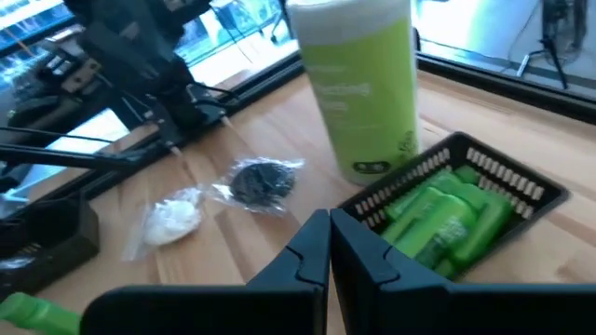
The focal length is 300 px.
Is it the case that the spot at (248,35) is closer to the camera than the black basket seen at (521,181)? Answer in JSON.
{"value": false}
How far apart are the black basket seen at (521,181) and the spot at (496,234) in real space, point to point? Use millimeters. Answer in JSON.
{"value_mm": 52}
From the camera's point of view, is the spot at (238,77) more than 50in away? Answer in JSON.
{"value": false}
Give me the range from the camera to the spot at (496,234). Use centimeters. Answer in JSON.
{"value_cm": 26.9}
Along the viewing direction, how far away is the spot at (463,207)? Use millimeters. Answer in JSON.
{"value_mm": 239}
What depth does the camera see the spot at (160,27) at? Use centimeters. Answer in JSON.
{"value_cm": 30.1}
